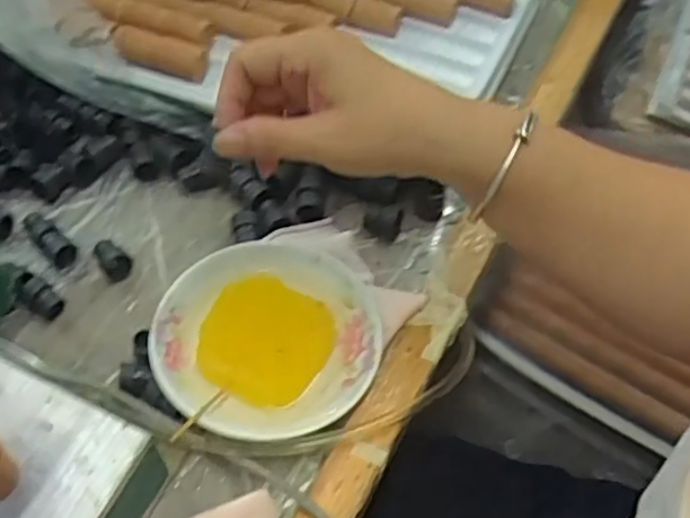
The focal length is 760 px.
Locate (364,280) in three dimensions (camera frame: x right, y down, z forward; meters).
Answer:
(0.011, 0.015, 0.492)

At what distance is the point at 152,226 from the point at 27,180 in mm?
97

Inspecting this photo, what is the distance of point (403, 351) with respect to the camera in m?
0.454

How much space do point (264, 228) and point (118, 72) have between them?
15.5cm

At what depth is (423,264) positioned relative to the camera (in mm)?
517

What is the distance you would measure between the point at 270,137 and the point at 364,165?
4.8 centimetres

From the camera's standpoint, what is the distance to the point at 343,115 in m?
0.373

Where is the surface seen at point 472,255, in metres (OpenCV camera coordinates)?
(0.078, 0.000, 0.497)

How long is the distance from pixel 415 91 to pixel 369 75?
2.3 cm

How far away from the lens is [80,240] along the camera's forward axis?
51.4 centimetres

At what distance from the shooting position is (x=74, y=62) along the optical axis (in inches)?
20.84

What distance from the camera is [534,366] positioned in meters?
0.770

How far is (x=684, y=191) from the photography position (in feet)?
1.356

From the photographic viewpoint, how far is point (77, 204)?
21.04 inches

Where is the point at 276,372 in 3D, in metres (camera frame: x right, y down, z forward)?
(-0.042, 0.069, 0.446)

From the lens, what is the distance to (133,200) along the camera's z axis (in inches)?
21.30

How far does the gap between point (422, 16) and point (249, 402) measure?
1.107 feet

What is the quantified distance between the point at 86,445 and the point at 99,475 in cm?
1.9
